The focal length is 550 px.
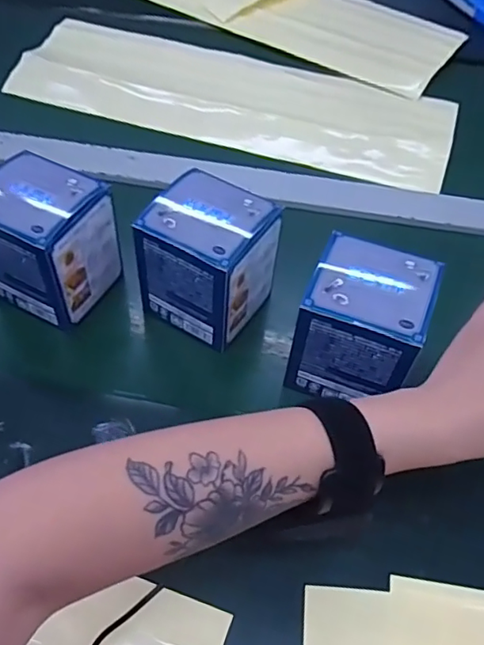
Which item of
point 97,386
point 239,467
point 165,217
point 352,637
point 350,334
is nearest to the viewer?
point 239,467

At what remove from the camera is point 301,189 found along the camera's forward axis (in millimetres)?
578

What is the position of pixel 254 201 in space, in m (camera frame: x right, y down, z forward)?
(0.009, -0.086, 0.424)

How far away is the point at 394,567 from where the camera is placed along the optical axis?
34.0 centimetres

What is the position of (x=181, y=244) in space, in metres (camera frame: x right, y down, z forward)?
(-0.043, -0.051, 0.396)

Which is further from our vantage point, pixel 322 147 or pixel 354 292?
pixel 322 147

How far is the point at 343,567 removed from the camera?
33.6 cm

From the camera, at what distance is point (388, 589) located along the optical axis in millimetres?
328

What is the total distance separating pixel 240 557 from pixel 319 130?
475 mm

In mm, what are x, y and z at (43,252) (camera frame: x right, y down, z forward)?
(-138, -46, 388)

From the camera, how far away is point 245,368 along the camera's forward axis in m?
0.52

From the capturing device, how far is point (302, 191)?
1.893ft

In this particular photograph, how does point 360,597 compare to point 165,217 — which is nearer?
point 360,597

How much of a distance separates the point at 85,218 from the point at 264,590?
0.29 m

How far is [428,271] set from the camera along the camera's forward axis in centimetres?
38.7

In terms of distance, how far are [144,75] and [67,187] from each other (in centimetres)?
32.3

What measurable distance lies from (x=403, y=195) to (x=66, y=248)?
35.3 centimetres

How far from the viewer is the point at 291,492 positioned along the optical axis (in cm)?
24.6

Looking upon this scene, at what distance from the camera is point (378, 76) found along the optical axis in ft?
2.32

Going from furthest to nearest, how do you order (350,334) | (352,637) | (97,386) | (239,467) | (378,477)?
(97,386), (350,334), (352,637), (378,477), (239,467)

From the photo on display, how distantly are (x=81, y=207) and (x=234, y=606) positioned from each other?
0.30m

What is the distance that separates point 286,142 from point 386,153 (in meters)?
0.11

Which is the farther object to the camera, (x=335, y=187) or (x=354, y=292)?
(x=335, y=187)
